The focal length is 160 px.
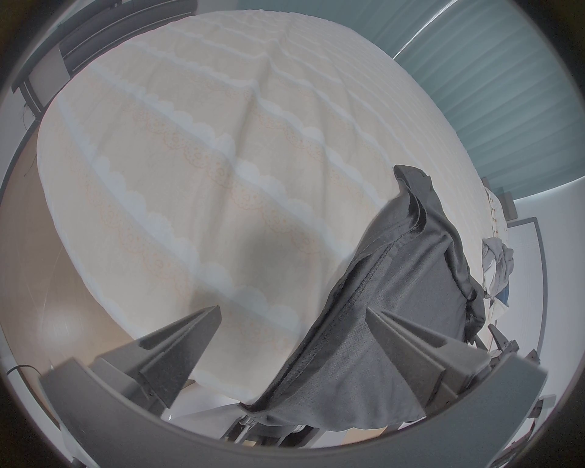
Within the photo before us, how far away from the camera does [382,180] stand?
0.169 meters

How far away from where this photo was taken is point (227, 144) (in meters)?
0.110

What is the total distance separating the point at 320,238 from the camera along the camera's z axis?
0.128m

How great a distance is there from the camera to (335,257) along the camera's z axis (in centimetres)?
13.1

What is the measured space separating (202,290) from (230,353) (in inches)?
1.96

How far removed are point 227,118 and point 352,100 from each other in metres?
0.191

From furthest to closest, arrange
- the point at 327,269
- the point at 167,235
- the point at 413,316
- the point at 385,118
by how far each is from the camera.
the point at 385,118
the point at 413,316
the point at 327,269
the point at 167,235

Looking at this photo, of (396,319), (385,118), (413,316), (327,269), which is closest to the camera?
(396,319)

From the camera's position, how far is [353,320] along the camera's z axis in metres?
0.117

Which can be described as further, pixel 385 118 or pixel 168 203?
pixel 385 118

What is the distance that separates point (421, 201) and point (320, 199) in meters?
0.154

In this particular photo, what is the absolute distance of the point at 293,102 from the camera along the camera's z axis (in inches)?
5.55

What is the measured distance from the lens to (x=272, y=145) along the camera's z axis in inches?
4.91

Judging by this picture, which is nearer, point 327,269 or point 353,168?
point 327,269

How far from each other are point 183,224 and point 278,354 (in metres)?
0.118

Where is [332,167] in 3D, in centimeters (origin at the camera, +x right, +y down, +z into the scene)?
(4.0, -6.5, 14.4)

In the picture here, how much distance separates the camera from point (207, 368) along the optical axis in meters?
0.085

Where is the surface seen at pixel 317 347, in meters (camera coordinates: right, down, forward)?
(0.020, 0.086, 0.103)

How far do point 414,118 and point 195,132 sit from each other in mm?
469

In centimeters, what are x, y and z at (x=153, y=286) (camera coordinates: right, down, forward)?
(-9.3, 3.5, 8.2)

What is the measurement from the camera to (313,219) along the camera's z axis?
128 mm

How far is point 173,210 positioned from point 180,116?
0.287 ft

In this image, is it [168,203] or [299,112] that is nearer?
[168,203]
